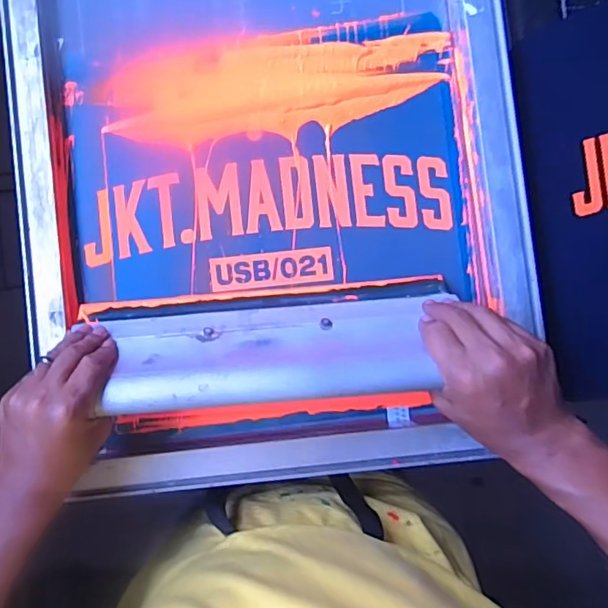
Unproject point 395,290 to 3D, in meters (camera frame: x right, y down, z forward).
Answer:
(0.081, -0.014, 0.502)

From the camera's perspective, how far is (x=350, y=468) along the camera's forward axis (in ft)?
1.642

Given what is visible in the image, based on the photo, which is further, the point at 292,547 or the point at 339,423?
the point at 339,423

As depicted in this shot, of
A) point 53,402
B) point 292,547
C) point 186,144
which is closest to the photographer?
point 53,402

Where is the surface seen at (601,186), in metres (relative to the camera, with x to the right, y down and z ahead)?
(0.278, -0.115, 0.549)

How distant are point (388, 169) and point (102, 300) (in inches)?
12.02

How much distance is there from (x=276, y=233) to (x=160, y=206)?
0.116m

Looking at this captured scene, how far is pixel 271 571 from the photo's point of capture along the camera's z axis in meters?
0.370

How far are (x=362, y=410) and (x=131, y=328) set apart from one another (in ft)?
0.766

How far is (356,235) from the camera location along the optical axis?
0.515m

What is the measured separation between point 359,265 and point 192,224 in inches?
6.56

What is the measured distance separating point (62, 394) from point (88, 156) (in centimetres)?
24.3

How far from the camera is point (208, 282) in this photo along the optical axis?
49.1 centimetres

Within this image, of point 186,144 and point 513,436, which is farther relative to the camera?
point 186,144

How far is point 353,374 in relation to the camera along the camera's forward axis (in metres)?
0.418

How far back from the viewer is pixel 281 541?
40.9 cm

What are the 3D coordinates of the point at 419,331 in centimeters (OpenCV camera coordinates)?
(9.1, 2.1, 45.1)

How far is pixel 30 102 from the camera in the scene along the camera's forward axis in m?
0.432

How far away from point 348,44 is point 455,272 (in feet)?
0.800

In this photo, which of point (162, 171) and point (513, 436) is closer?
point (513, 436)

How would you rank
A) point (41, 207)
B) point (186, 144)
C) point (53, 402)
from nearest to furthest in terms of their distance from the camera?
point (53, 402) < point (41, 207) < point (186, 144)

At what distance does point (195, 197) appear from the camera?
485mm

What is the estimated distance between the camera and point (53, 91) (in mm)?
451
